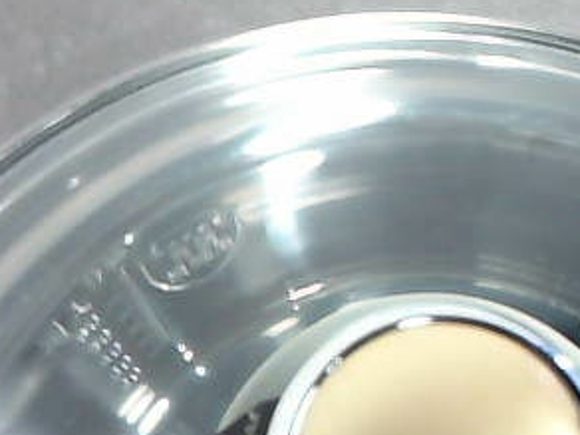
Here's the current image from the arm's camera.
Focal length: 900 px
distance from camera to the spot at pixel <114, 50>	41.2 centimeters
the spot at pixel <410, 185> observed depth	19.7 centimeters
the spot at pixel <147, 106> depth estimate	19.3 centimeters
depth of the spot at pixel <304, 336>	13.1 centimeters
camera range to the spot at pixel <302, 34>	19.2 centimeters
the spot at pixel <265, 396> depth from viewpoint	13.2 centimeters
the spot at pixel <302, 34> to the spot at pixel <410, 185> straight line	3.9 centimeters
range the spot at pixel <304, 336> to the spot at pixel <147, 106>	8.0 centimeters
